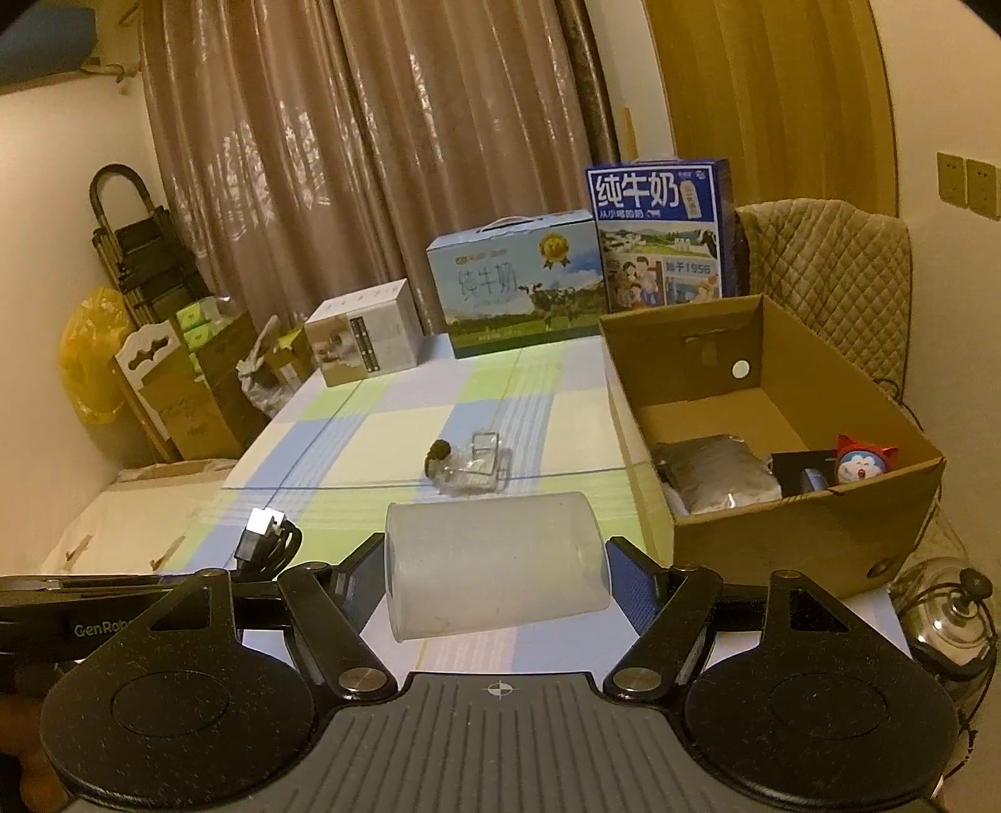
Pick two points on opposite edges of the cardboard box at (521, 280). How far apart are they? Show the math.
True size ≈ 26.5 cm
Edges: (439, 295), (601, 267)
Size in pixels = sqrt((601 - 439)^2 + (295 - 267)^2) = 164 px
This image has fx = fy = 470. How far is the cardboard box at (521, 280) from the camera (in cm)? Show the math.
Depth = focal length * true size / size in pixels = 470 * 26.5 / 164 = 75.9 cm
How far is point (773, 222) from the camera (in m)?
0.650
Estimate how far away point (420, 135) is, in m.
1.391
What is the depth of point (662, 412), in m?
0.549
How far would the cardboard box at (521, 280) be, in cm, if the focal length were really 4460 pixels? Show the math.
Depth = focal length * true size / size in pixels = 4460 * 26.5 / 164 = 720.7 cm
